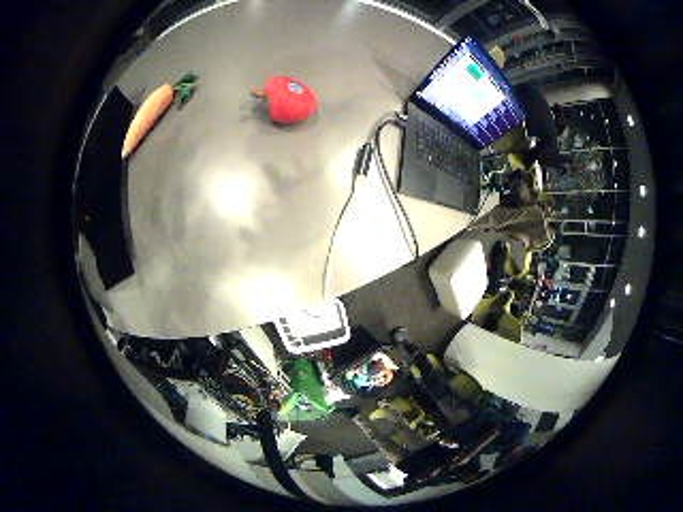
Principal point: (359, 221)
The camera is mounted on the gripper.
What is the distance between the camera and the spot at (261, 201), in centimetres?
23.2 cm

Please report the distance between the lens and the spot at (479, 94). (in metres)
0.296 m

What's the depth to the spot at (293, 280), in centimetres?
25.2 cm

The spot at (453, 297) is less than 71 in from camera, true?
Yes

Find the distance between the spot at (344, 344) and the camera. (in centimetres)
88.1 cm

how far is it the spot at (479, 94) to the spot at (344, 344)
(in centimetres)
140.0 cm

